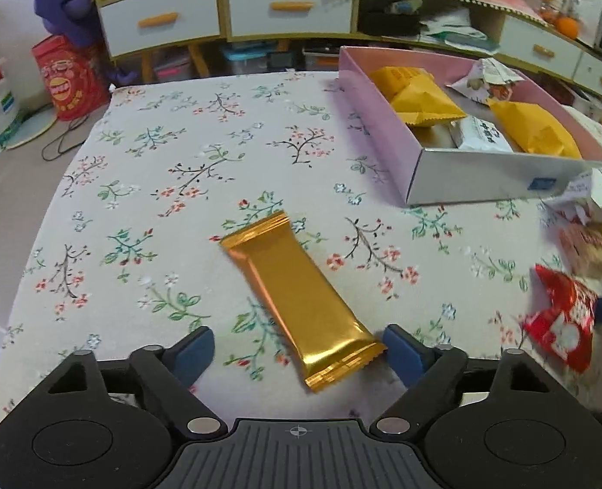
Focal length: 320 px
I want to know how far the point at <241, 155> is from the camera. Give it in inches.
9.5
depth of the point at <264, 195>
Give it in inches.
8.4
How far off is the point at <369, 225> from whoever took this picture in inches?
7.9
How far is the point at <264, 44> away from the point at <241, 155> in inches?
33.1
